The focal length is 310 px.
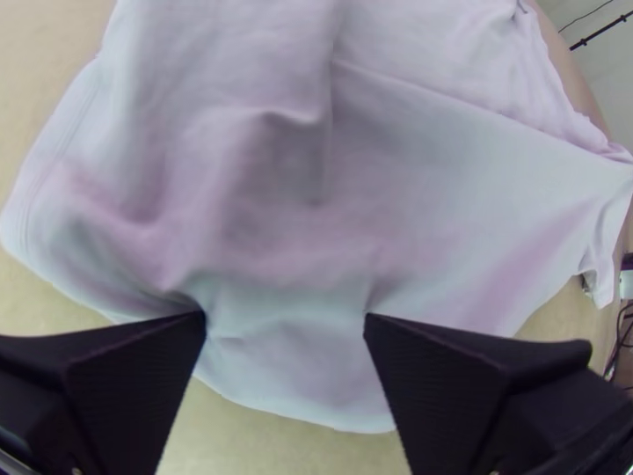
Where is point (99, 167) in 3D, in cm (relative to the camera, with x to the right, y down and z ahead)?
(-8.1, -2.7, 9.2)

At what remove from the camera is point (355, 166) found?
128 mm

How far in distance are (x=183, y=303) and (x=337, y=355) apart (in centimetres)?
6.3

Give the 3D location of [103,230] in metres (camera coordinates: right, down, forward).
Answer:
(-0.076, -0.003, 0.089)

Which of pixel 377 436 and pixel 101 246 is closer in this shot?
pixel 101 246

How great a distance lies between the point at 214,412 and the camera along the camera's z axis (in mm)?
113

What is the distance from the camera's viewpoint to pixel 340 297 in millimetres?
115

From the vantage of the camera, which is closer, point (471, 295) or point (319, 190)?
point (319, 190)

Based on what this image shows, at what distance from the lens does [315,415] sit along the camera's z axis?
0.369ft

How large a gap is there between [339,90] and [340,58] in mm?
24

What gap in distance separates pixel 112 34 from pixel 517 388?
190mm

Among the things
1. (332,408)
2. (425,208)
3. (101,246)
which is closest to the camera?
(101,246)

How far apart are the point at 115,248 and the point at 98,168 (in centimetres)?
3.3

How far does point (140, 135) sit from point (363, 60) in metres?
0.118

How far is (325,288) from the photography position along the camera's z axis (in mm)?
112

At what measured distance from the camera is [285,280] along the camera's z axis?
4.20 inches

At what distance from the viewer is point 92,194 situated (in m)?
0.090

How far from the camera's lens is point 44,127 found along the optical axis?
98 mm

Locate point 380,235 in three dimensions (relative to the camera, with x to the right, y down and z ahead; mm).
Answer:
(26, -1, 125)

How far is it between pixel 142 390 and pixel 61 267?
0.214 feet

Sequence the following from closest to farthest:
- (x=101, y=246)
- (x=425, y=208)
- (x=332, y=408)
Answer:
(x=101, y=246)
(x=332, y=408)
(x=425, y=208)

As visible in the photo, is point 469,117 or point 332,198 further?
point 469,117

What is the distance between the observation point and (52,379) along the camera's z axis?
32mm
